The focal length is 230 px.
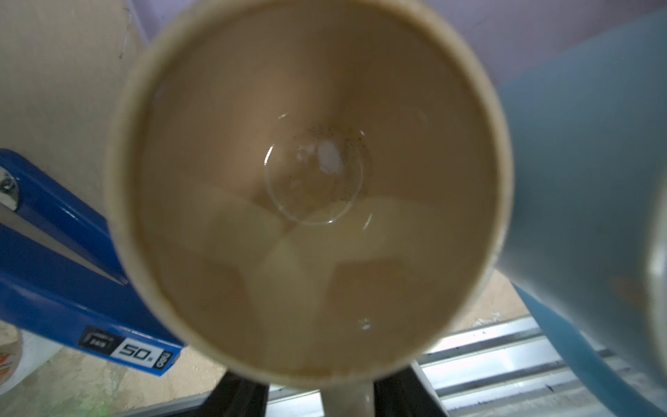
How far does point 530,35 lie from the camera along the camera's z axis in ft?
0.410

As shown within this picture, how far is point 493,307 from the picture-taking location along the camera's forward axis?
15.9 cm

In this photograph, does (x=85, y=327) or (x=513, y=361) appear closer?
(x=85, y=327)

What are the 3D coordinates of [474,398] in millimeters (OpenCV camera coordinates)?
(115, 137, 174)

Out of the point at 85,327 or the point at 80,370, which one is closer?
the point at 85,327

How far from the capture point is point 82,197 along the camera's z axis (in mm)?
137

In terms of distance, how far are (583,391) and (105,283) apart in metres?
0.322

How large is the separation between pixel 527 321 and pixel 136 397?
0.279 meters

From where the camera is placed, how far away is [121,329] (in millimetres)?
111

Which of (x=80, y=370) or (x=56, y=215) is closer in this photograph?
(x=56, y=215)

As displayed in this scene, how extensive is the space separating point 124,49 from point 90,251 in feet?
0.350

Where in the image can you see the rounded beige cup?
(310, 188)

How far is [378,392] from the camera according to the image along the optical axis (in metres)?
0.065

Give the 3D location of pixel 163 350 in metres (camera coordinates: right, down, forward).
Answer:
(-0.080, 0.071, 0.119)

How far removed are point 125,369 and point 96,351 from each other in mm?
69

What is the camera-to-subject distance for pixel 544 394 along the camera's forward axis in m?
0.174

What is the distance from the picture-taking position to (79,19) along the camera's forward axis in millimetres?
120

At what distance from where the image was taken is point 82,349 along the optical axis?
110 mm
